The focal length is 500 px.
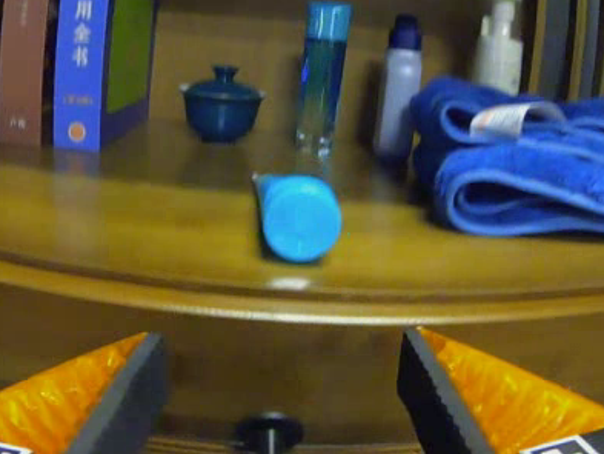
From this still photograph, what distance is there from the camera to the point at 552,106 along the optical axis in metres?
0.243

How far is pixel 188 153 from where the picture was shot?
1.177 feet

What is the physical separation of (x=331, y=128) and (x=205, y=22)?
182 mm

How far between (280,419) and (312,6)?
0.338m

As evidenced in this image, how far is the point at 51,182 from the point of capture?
0.257m

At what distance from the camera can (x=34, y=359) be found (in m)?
0.166

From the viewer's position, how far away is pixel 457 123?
0.263 metres

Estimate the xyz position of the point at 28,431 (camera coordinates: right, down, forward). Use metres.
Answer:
(-0.058, 0.055, 0.090)

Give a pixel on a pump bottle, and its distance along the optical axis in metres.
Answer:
(497, 42), 0.392 metres

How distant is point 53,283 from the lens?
162mm

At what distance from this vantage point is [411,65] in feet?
1.258

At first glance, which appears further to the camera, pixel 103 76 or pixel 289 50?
pixel 289 50

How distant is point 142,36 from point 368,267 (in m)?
0.331

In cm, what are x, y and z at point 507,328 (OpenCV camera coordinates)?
(7.6, 4.6, 17.5)

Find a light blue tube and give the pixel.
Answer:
[297,214]

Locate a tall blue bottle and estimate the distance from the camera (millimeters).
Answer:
[325, 70], 387 millimeters

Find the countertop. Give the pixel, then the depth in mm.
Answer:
(91, 223), 213 mm

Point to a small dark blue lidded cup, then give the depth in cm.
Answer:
(222,102), 37.4 cm

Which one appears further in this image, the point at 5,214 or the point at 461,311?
the point at 5,214

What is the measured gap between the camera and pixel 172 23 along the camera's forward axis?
1.466ft

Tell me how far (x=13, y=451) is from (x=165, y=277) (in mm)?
107

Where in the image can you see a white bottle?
[400, 93]

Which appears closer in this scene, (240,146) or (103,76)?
(103,76)
